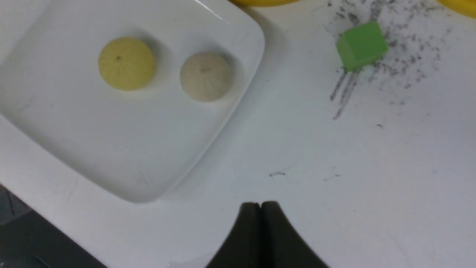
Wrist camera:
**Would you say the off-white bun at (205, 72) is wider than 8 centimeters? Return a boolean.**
false

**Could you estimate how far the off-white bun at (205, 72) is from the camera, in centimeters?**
33.3 centimeters from the camera.

